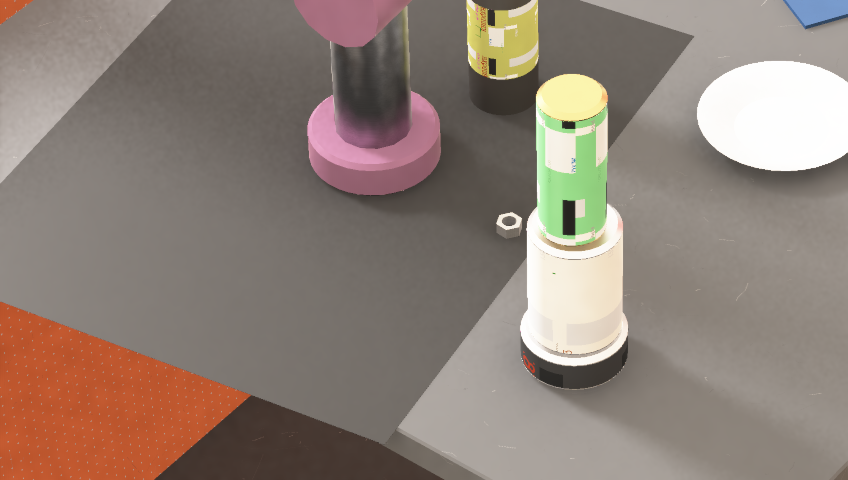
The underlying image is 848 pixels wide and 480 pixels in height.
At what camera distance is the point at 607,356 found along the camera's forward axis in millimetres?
2820

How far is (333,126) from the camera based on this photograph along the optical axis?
3.027 metres

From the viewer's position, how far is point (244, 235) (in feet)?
9.785

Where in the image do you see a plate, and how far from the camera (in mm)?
(777, 115), 3068 mm

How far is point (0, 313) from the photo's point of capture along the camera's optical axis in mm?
3677

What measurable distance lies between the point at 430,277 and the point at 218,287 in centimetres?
17.3

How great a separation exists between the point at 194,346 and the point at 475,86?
369 millimetres

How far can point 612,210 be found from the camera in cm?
277.6

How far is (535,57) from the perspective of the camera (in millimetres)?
3064

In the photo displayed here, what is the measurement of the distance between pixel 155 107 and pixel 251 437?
3.437 feet

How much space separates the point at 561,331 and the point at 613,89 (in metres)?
0.373

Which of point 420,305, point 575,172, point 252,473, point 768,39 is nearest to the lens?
point 575,172

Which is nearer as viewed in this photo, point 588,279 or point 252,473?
point 588,279

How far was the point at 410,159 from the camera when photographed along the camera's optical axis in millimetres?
2997

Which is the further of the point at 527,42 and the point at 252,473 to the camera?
the point at 252,473

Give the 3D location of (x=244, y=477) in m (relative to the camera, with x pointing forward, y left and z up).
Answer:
(4.051, 0.202, -0.267)

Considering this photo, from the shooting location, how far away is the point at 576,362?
281.4cm

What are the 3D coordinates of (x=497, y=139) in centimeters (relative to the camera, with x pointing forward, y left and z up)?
(306.2, -6.2, 8.5)
